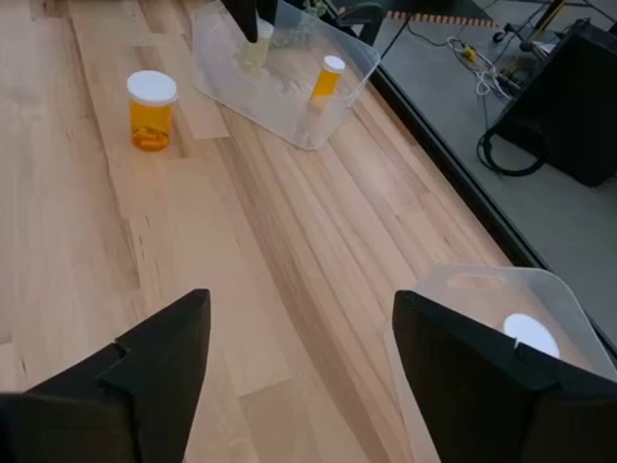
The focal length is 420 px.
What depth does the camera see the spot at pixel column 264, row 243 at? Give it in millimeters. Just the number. 389
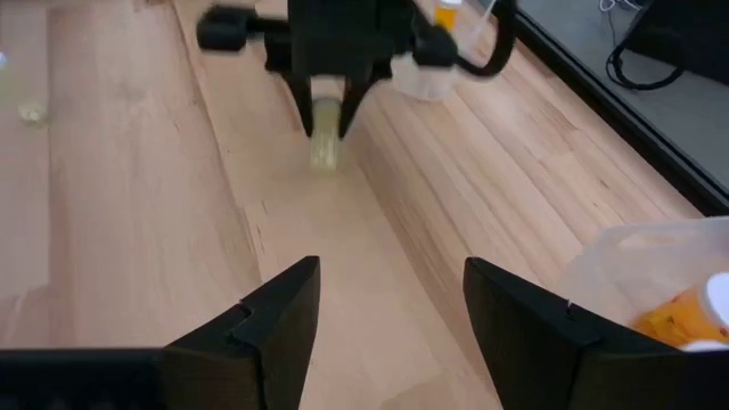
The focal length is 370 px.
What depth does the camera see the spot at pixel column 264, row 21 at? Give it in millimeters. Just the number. 259
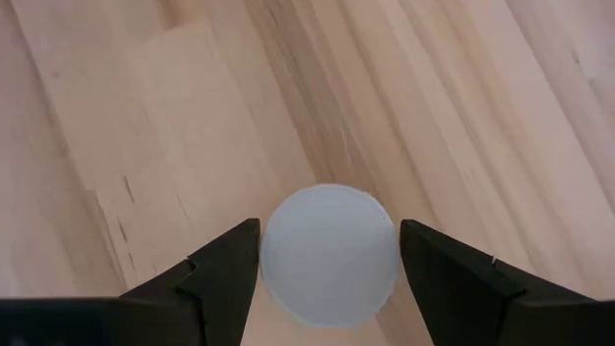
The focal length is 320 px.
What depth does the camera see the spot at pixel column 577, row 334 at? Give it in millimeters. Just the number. 45
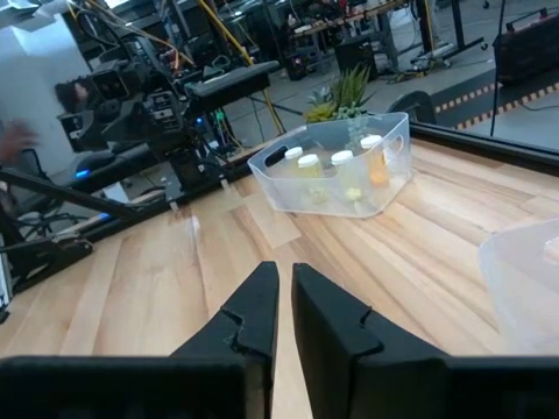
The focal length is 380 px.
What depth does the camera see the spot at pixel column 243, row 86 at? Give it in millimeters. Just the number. 1240
